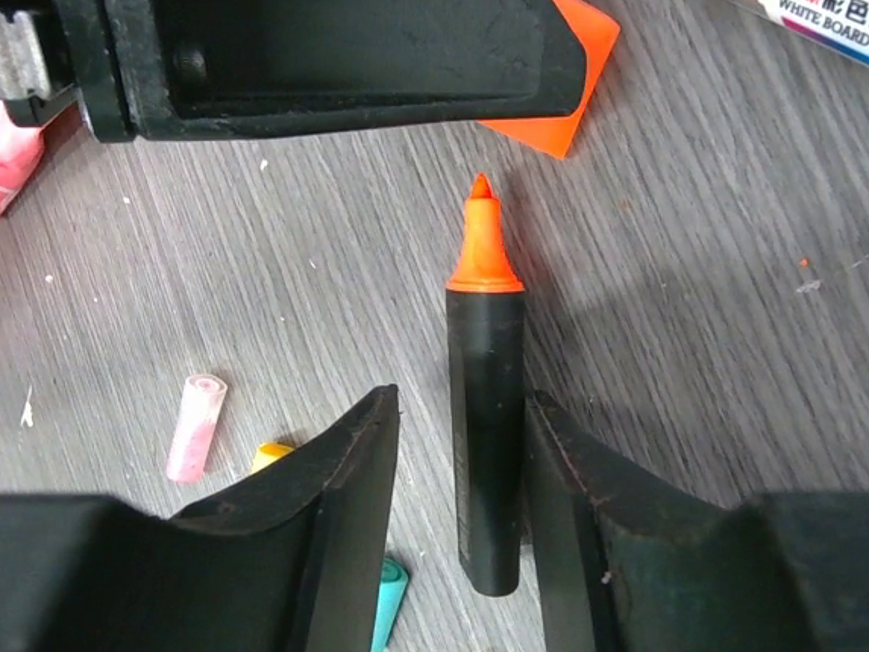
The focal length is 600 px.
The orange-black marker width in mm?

Approximately 17 millimeters.

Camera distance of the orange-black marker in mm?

Approximately 131 millimeters.

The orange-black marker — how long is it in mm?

Approximately 100 millimeters.

